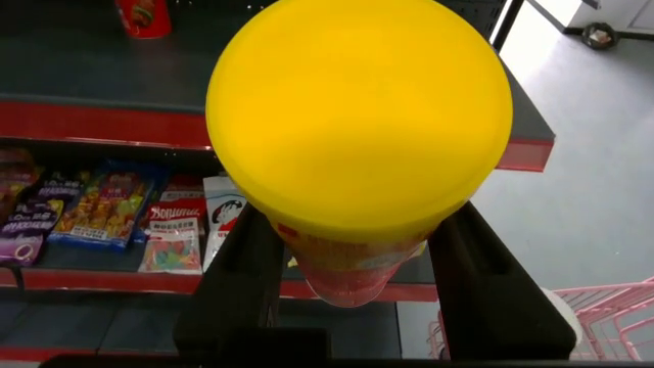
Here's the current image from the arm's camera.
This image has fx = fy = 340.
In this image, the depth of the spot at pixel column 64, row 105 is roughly 0.389 meters.
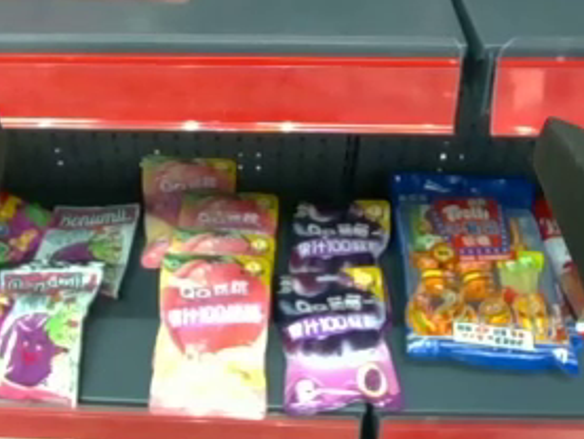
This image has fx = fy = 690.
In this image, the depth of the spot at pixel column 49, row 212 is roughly 0.831 meters.
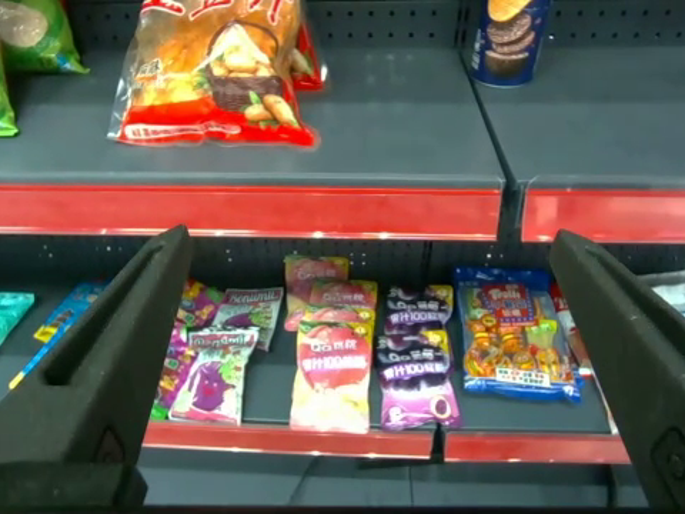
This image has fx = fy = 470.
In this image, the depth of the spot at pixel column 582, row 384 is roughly 0.690 meters.
